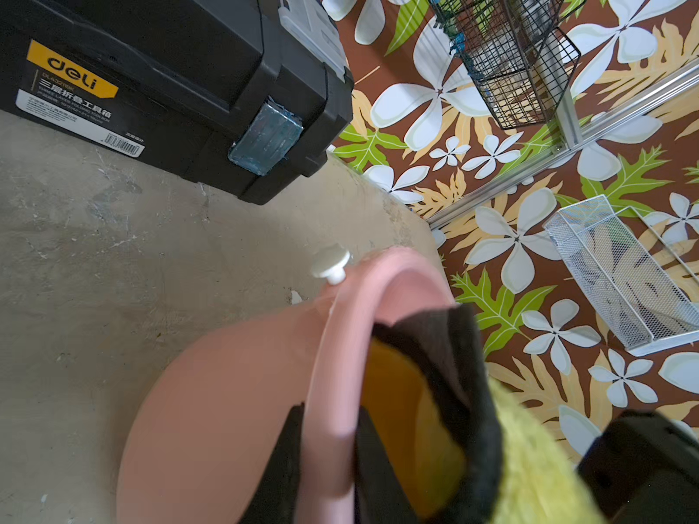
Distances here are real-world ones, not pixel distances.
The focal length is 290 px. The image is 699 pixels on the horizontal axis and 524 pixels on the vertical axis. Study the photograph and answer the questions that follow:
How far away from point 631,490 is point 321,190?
1.591ft

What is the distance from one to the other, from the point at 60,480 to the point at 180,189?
0.247 metres

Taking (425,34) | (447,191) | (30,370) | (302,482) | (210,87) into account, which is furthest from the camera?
(447,191)

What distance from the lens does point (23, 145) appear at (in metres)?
0.219

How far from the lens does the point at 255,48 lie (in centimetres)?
21.9

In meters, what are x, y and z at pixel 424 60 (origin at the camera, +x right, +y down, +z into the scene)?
(0.133, -0.341, 0.535)

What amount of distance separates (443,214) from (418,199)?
0.389 feet

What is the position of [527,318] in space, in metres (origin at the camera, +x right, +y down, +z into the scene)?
(0.436, 0.131, 0.754)

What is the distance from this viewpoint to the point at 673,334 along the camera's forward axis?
58.1 cm

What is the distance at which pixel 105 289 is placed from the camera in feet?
0.741

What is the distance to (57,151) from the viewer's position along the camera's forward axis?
0.237 m

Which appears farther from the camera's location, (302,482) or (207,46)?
(207,46)

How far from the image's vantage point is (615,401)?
61.6cm

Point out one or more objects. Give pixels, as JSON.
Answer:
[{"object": "whitish handle mount", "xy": [331, 267]}]

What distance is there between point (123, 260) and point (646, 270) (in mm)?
883

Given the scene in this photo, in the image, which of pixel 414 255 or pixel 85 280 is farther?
pixel 85 280

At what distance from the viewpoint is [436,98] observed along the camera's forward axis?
605 mm

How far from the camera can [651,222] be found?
645 mm
